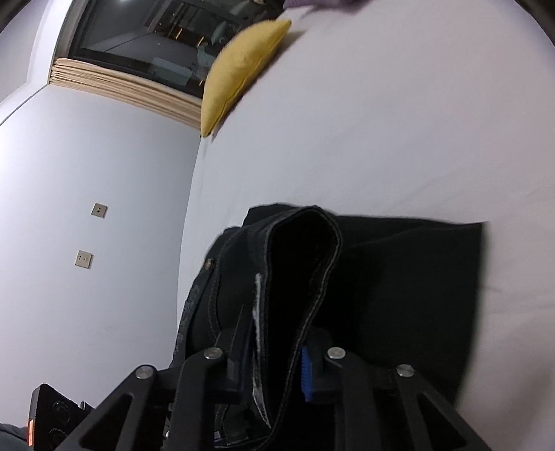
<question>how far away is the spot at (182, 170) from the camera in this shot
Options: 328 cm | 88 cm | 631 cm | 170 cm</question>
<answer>170 cm</answer>
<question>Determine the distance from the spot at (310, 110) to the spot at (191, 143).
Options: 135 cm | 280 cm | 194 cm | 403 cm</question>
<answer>194 cm</answer>
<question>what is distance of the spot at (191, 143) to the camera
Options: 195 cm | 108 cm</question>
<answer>195 cm</answer>
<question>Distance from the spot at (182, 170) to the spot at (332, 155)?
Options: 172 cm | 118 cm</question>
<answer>172 cm</answer>
